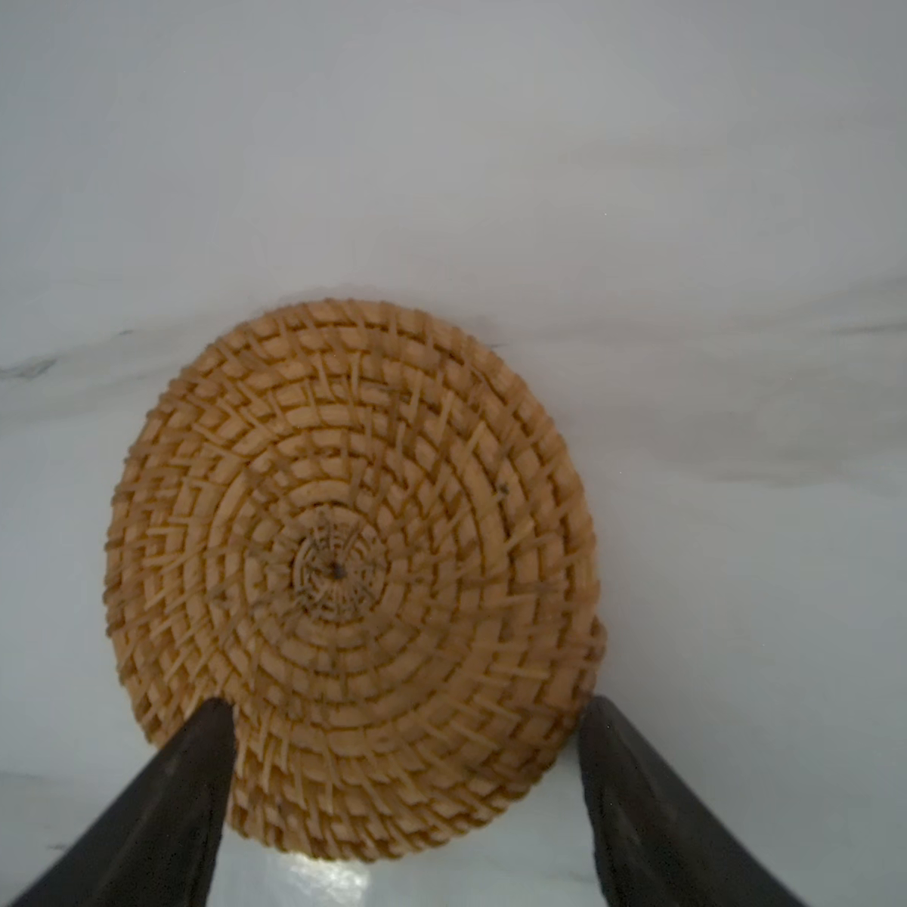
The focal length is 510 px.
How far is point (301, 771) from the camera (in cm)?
10.1
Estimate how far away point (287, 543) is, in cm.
10.4
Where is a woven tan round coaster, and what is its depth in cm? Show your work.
Position in the image: (349, 574)
Edges: (113, 640), (589, 517)
Size in pixels = sqrt((589 - 113)**2 + (640 - 517)**2) = 492 px
Physical size ~ 10.3 cm
Distance = focal length * physical size / size in pixels = 510 * 10.3 / 492 = 10.7 cm
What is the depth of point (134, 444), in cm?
11.5
